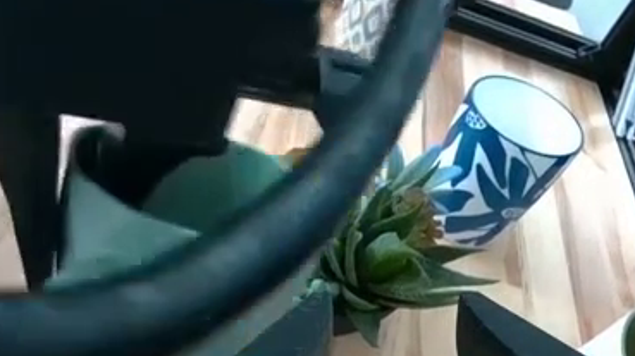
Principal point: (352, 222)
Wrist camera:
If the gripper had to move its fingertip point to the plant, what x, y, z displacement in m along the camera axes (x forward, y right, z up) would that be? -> (0.157, 0.006, -0.006)
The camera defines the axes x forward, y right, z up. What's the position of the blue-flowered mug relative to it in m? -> (0.358, 0.104, 0.053)
